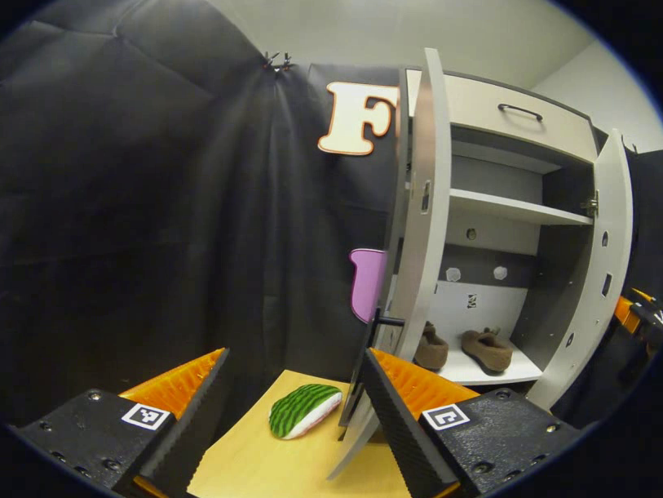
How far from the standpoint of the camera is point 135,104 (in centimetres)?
24.3

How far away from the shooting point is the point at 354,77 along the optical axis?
833 millimetres

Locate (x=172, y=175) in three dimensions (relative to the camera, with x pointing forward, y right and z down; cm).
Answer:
(39.5, -28.8, -15.2)

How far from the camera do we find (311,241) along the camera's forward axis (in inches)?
40.02

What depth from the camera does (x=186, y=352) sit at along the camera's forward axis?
52.7 centimetres

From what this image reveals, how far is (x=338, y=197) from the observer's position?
37.82 inches

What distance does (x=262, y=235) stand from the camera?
3.198 ft

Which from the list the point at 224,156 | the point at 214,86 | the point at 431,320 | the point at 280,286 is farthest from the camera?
the point at 280,286

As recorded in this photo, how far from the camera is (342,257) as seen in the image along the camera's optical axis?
1.005 meters

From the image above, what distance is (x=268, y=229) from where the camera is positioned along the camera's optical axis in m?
0.991

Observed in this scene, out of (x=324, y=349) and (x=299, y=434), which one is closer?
(x=299, y=434)

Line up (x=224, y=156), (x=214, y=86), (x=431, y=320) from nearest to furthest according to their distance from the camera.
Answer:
(x=214, y=86), (x=224, y=156), (x=431, y=320)

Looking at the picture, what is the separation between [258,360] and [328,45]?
1.626 meters

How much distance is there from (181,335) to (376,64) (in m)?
1.238

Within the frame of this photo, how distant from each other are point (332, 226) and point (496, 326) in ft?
2.441

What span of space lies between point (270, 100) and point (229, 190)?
48.1 cm

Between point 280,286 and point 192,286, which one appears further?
point 280,286

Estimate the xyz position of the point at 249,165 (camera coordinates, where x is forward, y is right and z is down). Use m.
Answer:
(0.755, -0.253, -0.301)

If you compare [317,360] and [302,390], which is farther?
[317,360]

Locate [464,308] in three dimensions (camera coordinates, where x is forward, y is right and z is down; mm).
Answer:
(766, 444, 222)

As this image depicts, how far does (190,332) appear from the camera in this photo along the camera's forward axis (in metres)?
0.546

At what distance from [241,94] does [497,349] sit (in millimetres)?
1071

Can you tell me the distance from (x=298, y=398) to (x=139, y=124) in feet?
2.755
